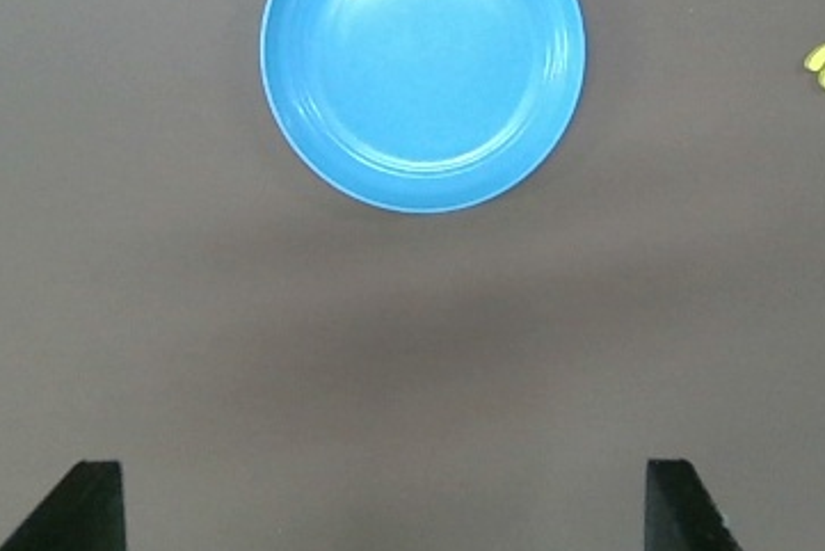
According to the wrist camera, the blue plate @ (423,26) sits relative to the claw's center line at 10.2 centimetres up.
Counting only the direction the gripper points, the blue plate is ahead of the jaw tips by 40.0 centimetres.
